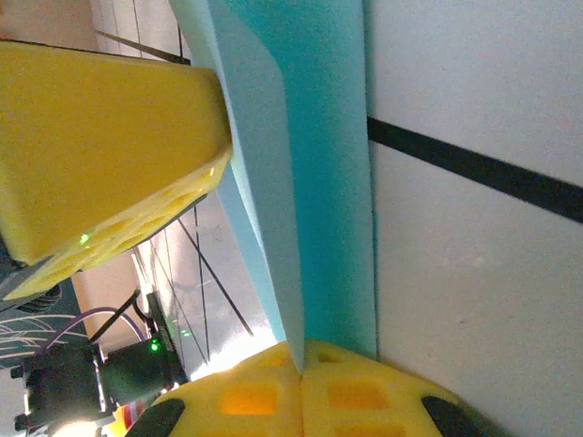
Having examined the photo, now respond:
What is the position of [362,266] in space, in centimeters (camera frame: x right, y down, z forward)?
(1.5, 1.0, 7.6)

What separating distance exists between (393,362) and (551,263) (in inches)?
1.63

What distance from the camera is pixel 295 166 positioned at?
8.1 cm

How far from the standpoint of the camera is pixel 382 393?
0.068m

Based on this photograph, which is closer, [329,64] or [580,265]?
[580,265]

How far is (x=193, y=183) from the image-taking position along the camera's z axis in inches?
2.92

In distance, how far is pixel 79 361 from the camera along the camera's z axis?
1.268ft

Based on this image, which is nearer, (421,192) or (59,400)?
(421,192)

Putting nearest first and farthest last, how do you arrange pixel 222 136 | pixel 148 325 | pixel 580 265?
pixel 580 265 < pixel 222 136 < pixel 148 325

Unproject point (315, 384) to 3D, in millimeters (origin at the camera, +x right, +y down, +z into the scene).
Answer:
(4, 30, 67)

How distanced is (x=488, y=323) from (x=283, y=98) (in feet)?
0.159

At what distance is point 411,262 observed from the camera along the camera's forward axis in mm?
66

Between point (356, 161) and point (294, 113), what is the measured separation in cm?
1.7

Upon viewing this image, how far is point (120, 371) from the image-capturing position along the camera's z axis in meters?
0.397

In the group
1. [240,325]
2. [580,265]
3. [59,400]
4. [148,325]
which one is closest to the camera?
[580,265]

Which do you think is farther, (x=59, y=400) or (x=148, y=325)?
(x=148, y=325)

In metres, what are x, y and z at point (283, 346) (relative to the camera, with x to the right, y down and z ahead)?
(-0.002, 0.029, 0.084)

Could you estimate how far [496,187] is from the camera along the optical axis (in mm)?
50

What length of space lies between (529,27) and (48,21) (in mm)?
597

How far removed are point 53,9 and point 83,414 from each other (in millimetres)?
484

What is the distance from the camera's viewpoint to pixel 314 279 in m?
0.088

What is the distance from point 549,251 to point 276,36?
0.200ft

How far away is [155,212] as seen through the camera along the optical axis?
0.261 feet
